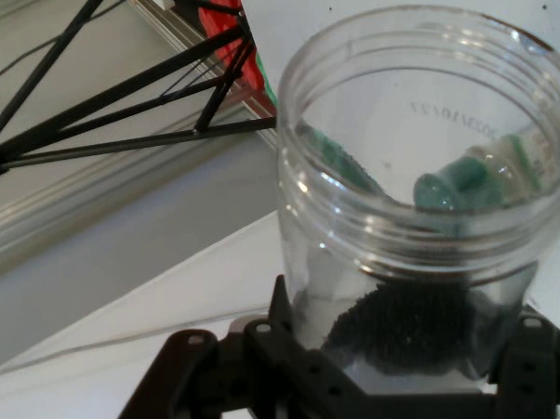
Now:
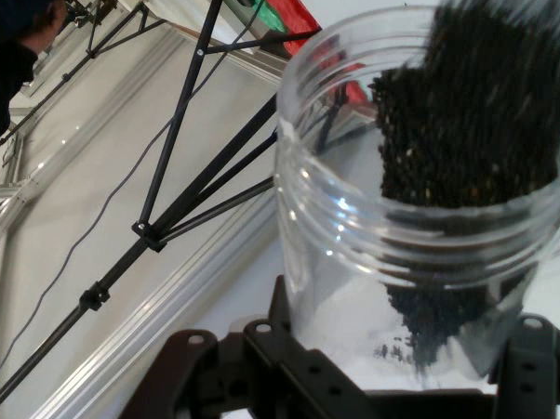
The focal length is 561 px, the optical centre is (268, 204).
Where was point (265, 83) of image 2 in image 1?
[166, 43]
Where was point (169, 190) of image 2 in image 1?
[29, 117]
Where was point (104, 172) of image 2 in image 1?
out of view
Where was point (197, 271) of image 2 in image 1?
[34, 210]
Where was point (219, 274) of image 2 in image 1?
[57, 219]
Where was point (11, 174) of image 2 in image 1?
out of view
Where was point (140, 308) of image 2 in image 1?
out of view
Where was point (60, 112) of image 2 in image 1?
out of view
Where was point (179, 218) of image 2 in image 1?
[31, 147]
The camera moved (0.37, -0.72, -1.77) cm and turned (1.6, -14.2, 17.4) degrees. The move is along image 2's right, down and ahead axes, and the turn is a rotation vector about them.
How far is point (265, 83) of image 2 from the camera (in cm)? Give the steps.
Same point in image 1: (166, 43)
Lens distortion: small
Without the rotation = (166, 43) rotated by (-1.6, 14.2, -17.4) degrees = (265, 79)
Shift in y = 79 − 83 = -4 px, too small to triangulate
Depth ≈ 174.0 cm
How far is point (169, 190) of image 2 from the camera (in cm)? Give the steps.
Same point in image 1: (29, 117)
Lens distortion: small
Without the rotation = (29, 117) rotated by (-1.6, 14.2, -17.4) degrees = (168, 188)
Shift in y = 188 − 190 = -2 px, too small to triangulate
Depth ≈ 172.9 cm
